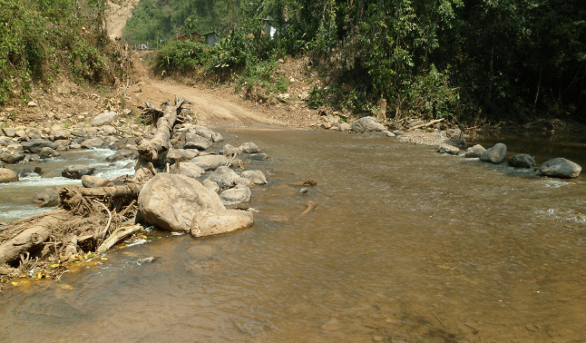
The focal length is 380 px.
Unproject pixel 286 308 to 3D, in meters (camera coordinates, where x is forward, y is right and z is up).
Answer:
(3.48, -0.06, -1.26)

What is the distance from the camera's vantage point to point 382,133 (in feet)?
53.5

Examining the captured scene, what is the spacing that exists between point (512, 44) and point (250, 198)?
17.6 meters

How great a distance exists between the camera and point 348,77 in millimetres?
20641

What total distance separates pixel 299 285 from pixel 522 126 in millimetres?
18503

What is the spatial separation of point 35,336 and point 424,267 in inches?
149

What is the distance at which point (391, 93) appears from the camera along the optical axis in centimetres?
1844

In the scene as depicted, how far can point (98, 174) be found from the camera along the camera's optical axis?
27.1 ft

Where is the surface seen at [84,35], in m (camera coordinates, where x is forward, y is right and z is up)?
(16.66, -9.14, 5.95)

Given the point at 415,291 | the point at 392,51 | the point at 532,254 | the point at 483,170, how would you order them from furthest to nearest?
the point at 392,51 > the point at 483,170 > the point at 532,254 > the point at 415,291

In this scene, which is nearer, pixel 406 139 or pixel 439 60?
pixel 406 139

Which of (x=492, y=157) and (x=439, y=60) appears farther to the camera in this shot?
(x=439, y=60)

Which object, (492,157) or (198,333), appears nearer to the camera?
(198,333)

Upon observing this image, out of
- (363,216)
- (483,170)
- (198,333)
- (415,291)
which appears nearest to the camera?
(198,333)

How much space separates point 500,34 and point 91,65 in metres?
18.9

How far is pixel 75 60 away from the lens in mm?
15781

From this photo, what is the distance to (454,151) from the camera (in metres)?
11.6

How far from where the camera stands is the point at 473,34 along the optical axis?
1873 centimetres

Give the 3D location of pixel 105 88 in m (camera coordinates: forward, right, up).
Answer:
(16.80, -8.29, 3.68)

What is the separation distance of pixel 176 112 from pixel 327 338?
13170 millimetres

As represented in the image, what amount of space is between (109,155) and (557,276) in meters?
10.2

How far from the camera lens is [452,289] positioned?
12.7 ft

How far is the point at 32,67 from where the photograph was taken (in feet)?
45.2
